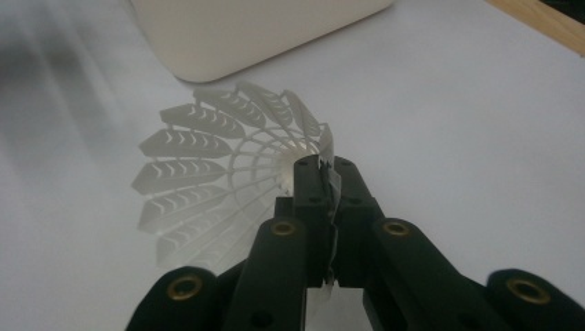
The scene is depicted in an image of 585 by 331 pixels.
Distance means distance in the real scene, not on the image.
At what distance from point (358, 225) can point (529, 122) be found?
23.7 centimetres

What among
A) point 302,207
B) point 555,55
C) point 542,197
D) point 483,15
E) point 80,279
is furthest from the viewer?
point 483,15

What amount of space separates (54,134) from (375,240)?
0.23m

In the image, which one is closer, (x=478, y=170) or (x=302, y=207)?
(x=302, y=207)

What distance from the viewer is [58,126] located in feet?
0.70

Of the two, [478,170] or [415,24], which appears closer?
[478,170]

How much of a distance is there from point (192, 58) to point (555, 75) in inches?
12.10

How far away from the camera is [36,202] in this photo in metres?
0.18

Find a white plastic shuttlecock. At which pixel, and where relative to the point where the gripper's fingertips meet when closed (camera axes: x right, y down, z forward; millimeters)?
(228,171), offset (-43, -5, 48)

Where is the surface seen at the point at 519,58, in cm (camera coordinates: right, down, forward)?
(20.9, -9.9, 27.2)

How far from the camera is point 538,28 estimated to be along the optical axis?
0.33 meters

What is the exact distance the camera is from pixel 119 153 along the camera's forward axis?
20.3 cm

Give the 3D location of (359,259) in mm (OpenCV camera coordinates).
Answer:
(18, 25, 80)

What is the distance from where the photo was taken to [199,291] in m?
0.06

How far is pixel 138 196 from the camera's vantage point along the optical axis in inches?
7.41

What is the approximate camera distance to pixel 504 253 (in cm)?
18.2

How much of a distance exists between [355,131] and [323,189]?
0.462 ft

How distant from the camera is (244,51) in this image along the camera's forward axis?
0.731 feet
